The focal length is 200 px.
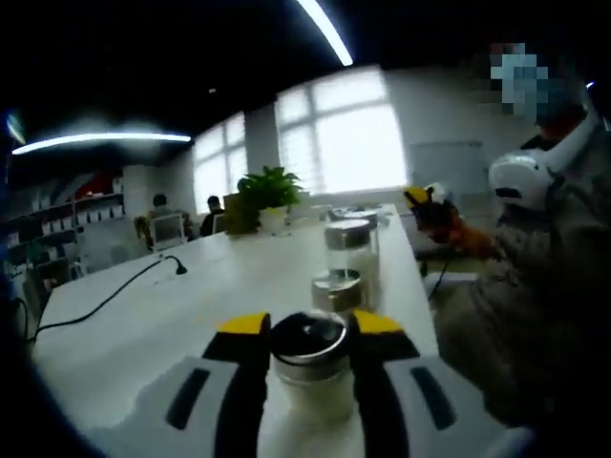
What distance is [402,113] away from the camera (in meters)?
2.06

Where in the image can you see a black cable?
(113, 295)

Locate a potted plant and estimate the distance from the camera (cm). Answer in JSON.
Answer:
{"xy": [269, 194], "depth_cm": 107.9}

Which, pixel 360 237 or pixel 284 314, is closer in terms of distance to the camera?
pixel 360 237

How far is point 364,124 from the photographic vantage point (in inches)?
90.93

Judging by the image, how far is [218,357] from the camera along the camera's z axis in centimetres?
6.5

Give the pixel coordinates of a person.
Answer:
[544, 286]

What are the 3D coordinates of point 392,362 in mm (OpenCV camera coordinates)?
(32, 54, 61)

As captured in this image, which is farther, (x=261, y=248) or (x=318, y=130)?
(x=318, y=130)

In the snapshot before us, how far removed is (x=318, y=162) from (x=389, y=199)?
3.580 feet

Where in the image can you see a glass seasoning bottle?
[310,362]

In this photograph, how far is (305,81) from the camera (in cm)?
248.2

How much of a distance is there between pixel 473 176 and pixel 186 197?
5.41 m

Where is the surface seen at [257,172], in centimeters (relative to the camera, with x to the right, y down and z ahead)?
(-87.9, -88.4, 310.4)

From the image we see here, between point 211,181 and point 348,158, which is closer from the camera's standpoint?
point 348,158

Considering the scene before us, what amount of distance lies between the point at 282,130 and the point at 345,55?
1494mm

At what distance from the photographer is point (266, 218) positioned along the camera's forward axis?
3.384ft

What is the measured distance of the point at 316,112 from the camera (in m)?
2.53

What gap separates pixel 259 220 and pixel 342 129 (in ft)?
6.38

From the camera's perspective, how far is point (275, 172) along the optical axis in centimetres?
108.5

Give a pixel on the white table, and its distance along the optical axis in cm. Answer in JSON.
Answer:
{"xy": [191, 305], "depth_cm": 30.0}

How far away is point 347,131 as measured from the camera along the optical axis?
242.2 centimetres
